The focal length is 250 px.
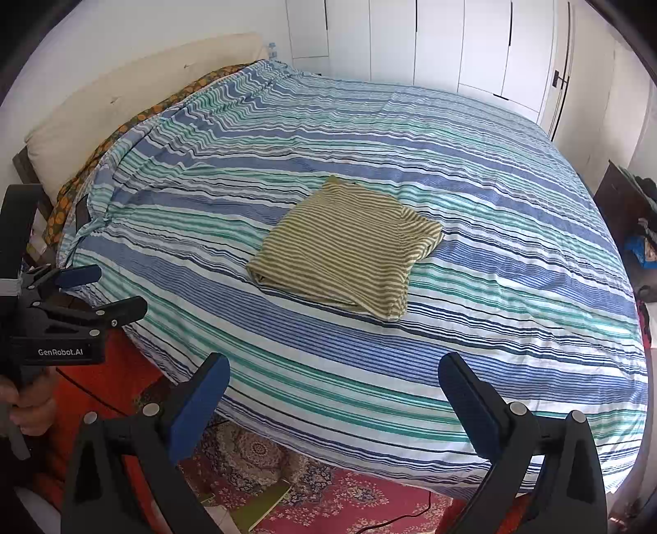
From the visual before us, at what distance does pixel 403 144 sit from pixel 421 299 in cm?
50.1

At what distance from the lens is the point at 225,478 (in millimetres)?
544

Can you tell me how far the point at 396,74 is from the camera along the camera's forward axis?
1602mm

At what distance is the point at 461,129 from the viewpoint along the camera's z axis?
2.308ft

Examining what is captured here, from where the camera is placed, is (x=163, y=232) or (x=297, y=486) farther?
(x=297, y=486)

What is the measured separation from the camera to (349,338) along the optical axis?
294 mm

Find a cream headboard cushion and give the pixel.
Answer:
[123,99]

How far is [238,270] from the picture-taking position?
380 mm

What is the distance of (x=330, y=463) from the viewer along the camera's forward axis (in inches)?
9.17

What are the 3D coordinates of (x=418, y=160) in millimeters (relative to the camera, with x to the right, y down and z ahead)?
(215, -302, 549)

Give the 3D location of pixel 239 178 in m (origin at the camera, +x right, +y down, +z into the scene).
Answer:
(-0.232, -0.261, 0.566)

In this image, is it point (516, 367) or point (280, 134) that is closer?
point (516, 367)

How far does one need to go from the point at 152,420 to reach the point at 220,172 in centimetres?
67.3

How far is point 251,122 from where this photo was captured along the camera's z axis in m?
0.806

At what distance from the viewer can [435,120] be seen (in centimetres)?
74.2

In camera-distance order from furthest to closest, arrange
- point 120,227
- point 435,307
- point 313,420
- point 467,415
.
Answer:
point 120,227, point 435,307, point 313,420, point 467,415

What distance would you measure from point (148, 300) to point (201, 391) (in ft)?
1.244

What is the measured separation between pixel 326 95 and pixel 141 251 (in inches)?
44.05
